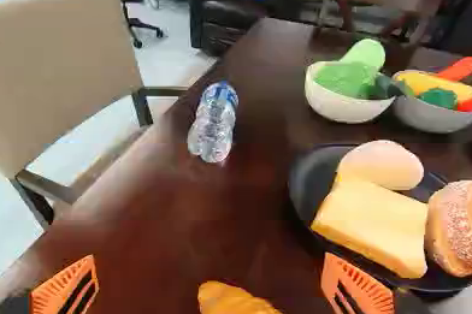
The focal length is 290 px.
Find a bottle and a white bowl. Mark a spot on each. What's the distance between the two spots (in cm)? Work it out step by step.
Bottle: pixel (213, 122), depth ≈ 42.6 cm
White bowl: pixel (340, 106), depth ≈ 50.2 cm
Difference across the image ≈ 22.9 cm
Depth difference = 50.2 − 42.6 = 7.6 cm
Total distance = √(difference across the image² + depth difference²) = √(22.9² + 7.6²) = 24.1 cm
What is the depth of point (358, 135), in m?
0.519
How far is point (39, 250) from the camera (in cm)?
30.3
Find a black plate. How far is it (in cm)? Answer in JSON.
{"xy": [305, 185], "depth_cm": 39.9}
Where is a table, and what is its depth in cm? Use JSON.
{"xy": [173, 218], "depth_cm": 34.9}
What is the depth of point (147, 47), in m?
2.659
